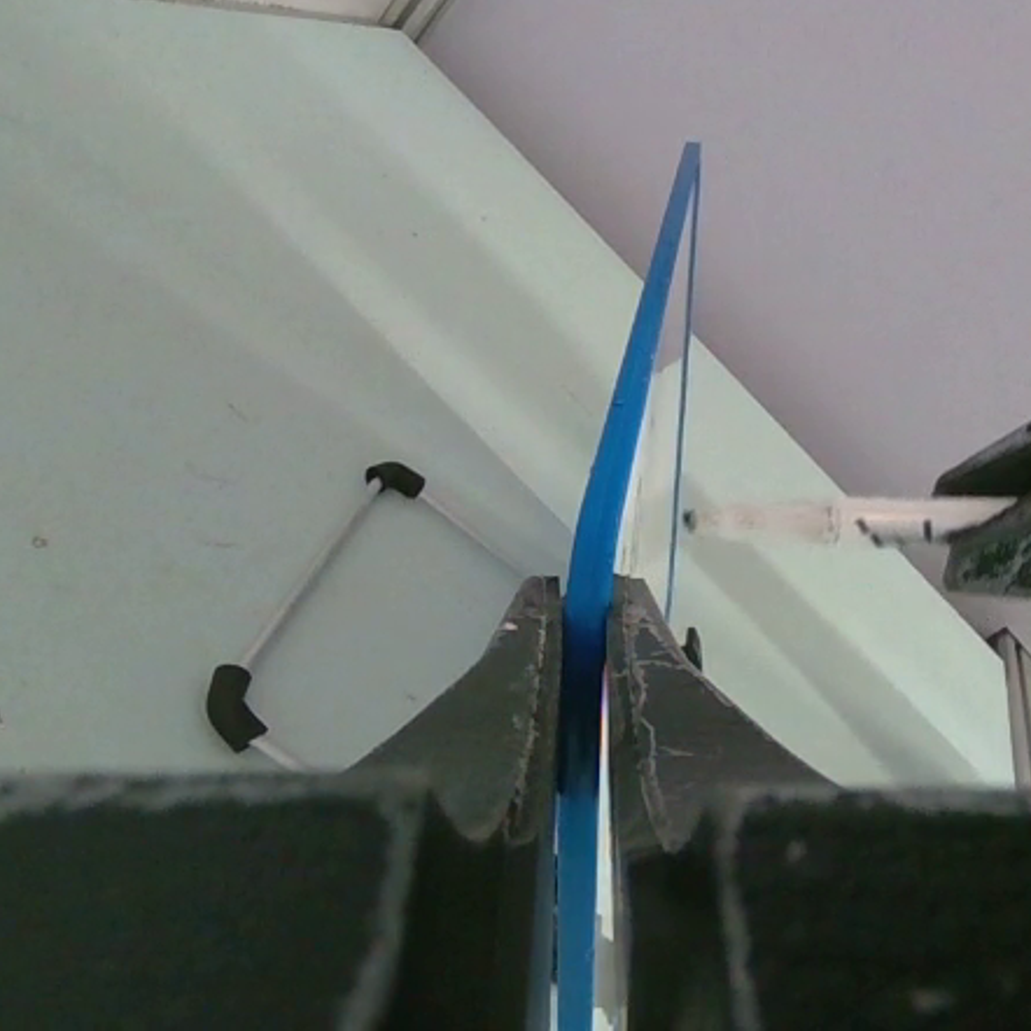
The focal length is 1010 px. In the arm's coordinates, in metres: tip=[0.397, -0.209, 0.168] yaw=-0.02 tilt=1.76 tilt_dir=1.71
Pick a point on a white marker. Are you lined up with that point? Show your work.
White marker: pixel (887, 523)
Spot straight below the gripper: (129, 1019)
Gap right in the picture: about 0.059 m
Gap up in the picture: about 0.045 m
Picture right, in the arm's axes = (cos(yaw), sin(yaw)) = (cos(-0.02), sin(-0.02)) = (1.000, -0.020)
Picture up, in the arm's axes = (-sin(yaw), cos(yaw)) = (0.020, 1.000)
Move = gap right * picture right + gap up * picture up = 0.059 * (1.000, -0.020) + 0.045 * (0.020, 1.000) = (0.060, 0.044) m
Target = tip + move = (0.397, -0.209) + (0.060, 0.044) = (0.457, -0.165) m
Distance to move = sqrt(0.060^2 + 0.044^2) = 0.074 m
Lined up (within 0.02 m)? 0.074 >= 0.02, so no
